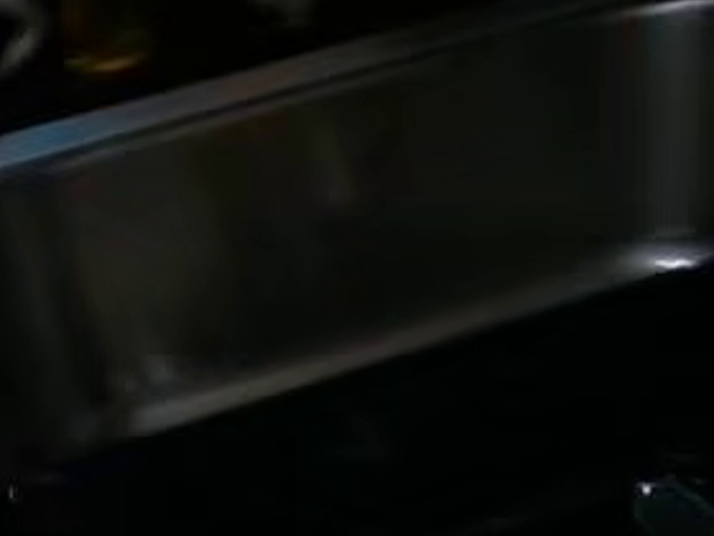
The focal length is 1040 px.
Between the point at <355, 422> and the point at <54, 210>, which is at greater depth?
point at <54, 210>
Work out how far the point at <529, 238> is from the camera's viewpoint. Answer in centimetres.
68.5
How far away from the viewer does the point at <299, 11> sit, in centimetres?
65.8
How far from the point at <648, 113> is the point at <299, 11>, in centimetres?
22.1
